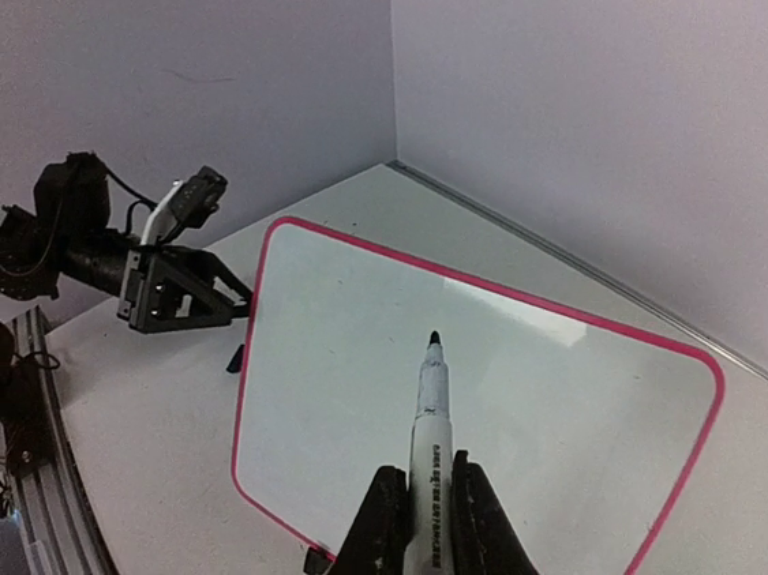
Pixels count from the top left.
What 3D move, in the hand's own frame, puts the fingertips on the marker @ [433, 425] (m)? Leave out the unit. Count right and down and forward as positive.
Answer: [-0.001, -0.004, 0.013]
